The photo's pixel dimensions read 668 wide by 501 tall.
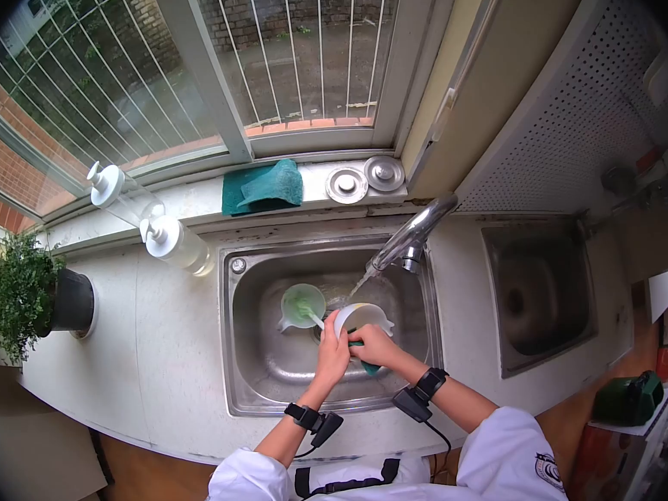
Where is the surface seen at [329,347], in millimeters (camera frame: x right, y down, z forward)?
(-9, 176, 457)

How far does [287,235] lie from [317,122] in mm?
314

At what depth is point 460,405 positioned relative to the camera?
32.3 cm

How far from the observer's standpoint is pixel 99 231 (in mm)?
513

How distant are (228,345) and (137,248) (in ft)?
1.289

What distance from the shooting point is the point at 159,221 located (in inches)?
16.96

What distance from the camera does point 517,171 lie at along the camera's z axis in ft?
1.300

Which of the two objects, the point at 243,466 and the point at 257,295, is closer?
the point at 243,466

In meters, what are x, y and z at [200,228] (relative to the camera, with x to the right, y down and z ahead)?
(-0.327, -0.057, 0.588)

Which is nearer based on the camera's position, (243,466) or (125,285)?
(243,466)

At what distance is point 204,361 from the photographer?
0.522 meters

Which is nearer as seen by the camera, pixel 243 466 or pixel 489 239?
pixel 243 466

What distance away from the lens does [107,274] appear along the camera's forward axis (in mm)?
589

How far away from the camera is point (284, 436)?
0.329m

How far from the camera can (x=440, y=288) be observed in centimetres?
57.9

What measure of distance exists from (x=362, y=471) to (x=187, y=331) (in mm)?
499

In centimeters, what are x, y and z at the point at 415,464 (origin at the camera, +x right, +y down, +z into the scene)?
(17.8, 46.0, 41.3)

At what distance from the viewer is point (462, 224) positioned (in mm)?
626

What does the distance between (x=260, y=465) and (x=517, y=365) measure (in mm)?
630

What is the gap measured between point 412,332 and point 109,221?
0.874 m

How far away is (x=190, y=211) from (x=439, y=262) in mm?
581

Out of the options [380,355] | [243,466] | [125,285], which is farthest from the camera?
[125,285]

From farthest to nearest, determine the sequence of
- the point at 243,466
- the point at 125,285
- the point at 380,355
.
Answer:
the point at 125,285 → the point at 380,355 → the point at 243,466
